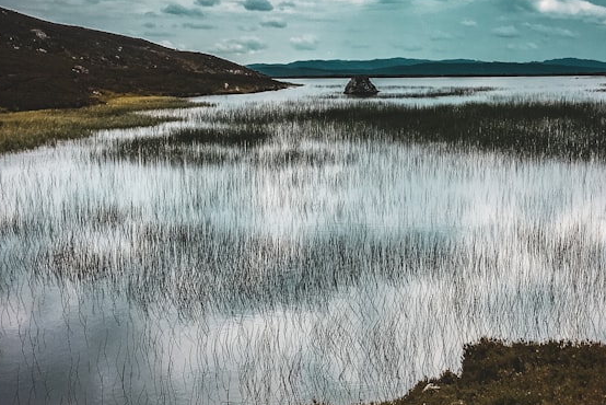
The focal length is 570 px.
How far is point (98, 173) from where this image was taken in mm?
35114

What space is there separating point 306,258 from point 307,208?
659 cm

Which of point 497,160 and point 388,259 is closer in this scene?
point 388,259

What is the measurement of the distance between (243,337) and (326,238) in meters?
7.94

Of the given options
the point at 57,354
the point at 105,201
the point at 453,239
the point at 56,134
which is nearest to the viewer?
the point at 57,354

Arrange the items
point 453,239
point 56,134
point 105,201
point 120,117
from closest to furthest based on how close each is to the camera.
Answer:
point 453,239, point 105,201, point 56,134, point 120,117

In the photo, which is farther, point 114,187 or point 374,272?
point 114,187

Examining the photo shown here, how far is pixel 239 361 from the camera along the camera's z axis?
43.1 ft

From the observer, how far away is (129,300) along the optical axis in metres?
16.6

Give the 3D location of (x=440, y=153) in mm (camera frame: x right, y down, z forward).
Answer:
(9444, -3371, 38687)

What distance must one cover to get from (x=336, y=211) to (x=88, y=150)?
26881 millimetres

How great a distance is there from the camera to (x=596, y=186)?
28.1 metres

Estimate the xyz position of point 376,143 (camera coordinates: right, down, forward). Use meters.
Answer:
(5.81, -4.62, 44.33)

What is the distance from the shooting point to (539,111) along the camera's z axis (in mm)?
68988

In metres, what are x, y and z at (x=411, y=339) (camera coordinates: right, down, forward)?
(2.61, 3.24, 13.86)

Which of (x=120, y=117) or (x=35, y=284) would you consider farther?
(x=120, y=117)

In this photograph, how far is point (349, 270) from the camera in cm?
1820

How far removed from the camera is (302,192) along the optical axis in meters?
28.9

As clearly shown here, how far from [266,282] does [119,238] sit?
7.78m

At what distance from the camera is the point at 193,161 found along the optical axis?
38.3 m

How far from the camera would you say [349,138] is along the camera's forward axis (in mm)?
47831

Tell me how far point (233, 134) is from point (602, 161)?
3066cm

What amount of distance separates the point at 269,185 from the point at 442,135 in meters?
22.5
